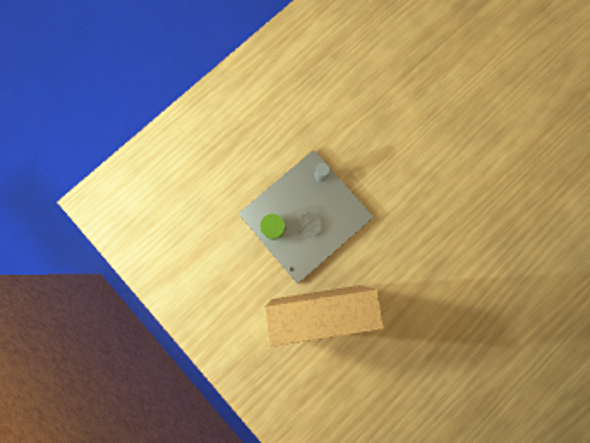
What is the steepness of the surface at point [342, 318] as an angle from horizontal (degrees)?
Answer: 0
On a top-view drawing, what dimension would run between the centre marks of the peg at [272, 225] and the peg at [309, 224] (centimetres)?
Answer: 6.1
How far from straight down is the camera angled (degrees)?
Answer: 5
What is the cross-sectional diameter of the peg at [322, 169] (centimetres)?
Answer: 2.2
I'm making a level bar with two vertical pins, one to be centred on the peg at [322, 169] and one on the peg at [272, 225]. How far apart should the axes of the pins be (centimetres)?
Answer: 12.3
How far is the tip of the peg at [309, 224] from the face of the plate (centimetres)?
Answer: 1.5
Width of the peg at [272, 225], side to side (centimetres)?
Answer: 3.9
